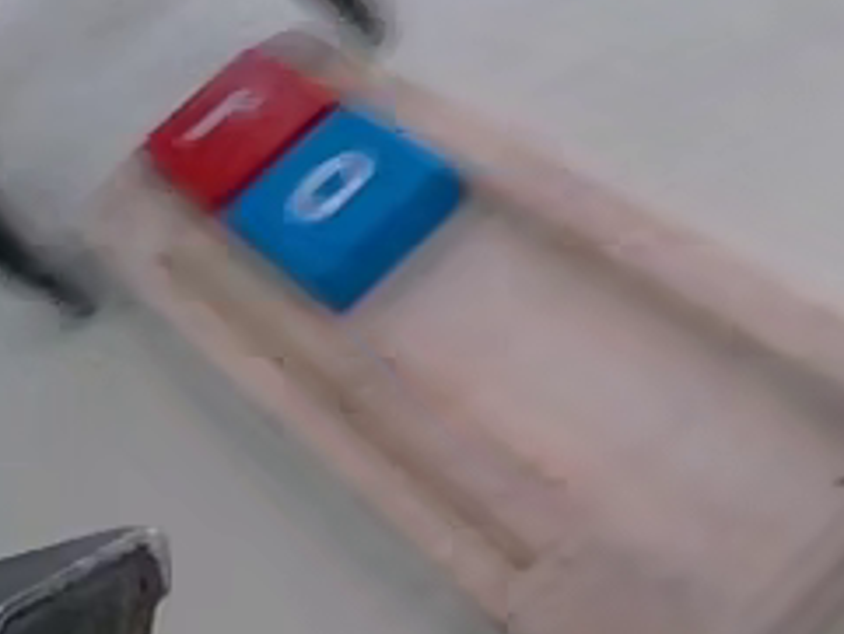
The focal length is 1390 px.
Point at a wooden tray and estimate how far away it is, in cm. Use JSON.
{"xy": [653, 453], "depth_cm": 18.5}
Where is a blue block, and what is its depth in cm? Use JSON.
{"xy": [355, 194], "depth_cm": 22.9}
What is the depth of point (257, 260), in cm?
23.5
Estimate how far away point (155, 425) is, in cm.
22.7
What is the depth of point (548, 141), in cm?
22.5
